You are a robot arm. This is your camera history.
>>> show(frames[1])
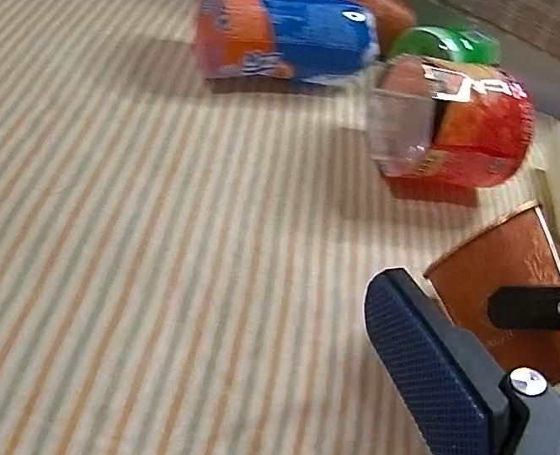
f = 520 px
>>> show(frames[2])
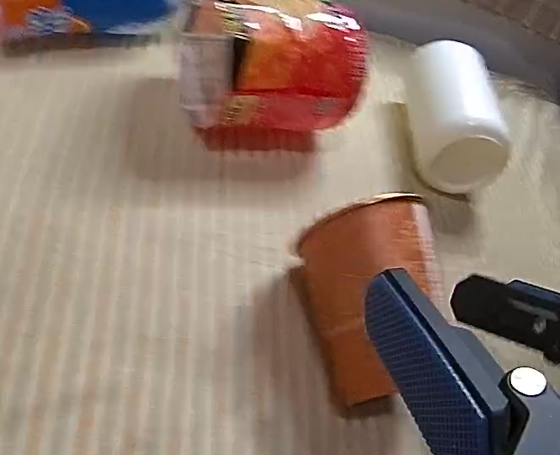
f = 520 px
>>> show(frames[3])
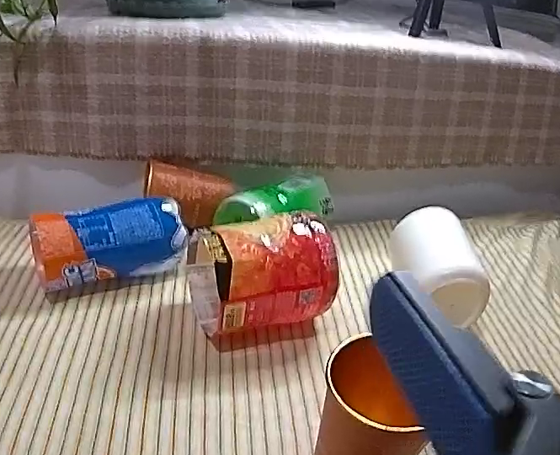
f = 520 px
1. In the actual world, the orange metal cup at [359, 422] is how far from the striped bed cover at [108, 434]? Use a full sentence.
Taking depth into account, the orange metal cup at [359, 422] and the striped bed cover at [108, 434] are 15.1 centimetres apart.
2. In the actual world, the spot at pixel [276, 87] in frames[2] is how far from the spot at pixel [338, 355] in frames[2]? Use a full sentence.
The 3D distance between the spot at pixel [276, 87] in frames[2] and the spot at pixel [338, 355] in frames[2] comes to 14.0 centimetres.
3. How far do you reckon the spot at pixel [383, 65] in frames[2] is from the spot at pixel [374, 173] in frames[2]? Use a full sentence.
The straight-line distance between the spot at pixel [383, 65] in frames[2] and the spot at pixel [374, 173] in frames[2] is 14.3 centimetres.
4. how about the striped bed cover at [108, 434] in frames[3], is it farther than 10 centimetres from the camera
yes
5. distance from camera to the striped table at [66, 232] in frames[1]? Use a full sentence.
The z-distance from the camera to the striped table at [66, 232] in frames[1] is 23.0 centimetres.
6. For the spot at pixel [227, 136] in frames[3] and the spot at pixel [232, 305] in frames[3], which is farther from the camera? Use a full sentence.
Between the spot at pixel [227, 136] in frames[3] and the spot at pixel [232, 305] in frames[3], the object deeper in the scene is the spot at pixel [227, 136] in frames[3].
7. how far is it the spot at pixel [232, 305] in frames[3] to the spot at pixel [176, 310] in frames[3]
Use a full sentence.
The estimated distance from the spot at pixel [176, 310] in frames[3] to the spot at pixel [232, 305] in frames[3] is 7.5 centimetres.
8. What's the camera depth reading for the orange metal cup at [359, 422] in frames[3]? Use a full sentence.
The range from the camera to the orange metal cup at [359, 422] in frames[3] is 22.3 centimetres.
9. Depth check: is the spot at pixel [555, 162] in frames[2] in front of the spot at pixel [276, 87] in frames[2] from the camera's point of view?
no
